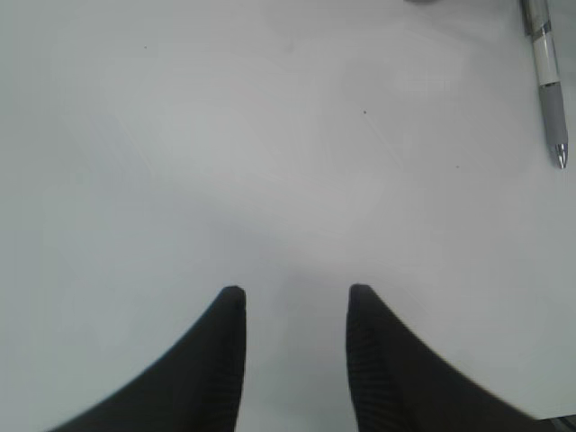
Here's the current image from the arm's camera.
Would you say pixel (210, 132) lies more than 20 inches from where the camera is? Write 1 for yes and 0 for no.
0
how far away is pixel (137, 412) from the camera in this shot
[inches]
About 2.6 inches from the camera.
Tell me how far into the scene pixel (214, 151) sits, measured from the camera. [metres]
I'd say 0.284 metres.
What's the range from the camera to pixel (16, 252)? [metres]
That's 0.277 metres.
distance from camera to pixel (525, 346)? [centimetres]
About 29.8 centimetres from the camera.
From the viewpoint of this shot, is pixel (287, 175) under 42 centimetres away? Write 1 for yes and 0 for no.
1
